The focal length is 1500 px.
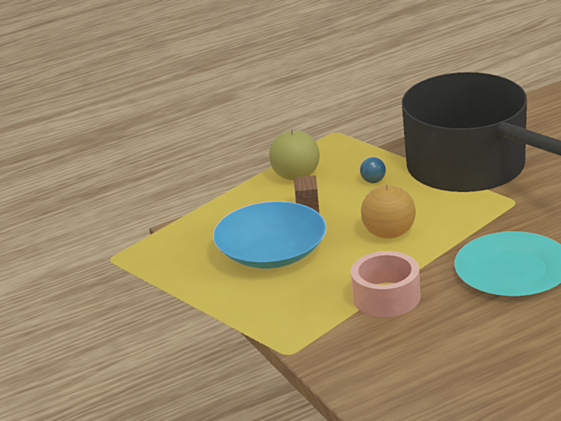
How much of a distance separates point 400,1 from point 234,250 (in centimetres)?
244.0

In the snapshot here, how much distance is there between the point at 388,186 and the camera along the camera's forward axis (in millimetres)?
2270

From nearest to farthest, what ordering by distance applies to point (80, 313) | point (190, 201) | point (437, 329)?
point (437, 329) → point (80, 313) → point (190, 201)

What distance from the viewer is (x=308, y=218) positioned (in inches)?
90.62

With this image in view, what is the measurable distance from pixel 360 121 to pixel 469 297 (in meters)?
1.830

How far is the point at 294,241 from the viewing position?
2.292 meters

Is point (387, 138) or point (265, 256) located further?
point (387, 138)

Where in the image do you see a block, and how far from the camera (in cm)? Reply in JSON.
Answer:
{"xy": [306, 191], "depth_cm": 233.1}

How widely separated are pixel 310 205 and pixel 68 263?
1244 mm

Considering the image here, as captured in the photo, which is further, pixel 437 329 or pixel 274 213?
pixel 274 213

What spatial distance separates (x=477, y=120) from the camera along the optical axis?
8.281ft

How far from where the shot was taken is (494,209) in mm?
2330

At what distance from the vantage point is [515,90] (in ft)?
8.004

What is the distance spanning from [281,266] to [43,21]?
2.661 metres

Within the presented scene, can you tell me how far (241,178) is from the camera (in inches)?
146.71

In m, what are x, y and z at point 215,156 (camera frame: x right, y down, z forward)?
(-0.166, -0.139, 3.837)

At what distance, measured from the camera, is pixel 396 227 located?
224.4 cm

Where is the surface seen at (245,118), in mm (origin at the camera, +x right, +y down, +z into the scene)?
(-94, -244, 3998)
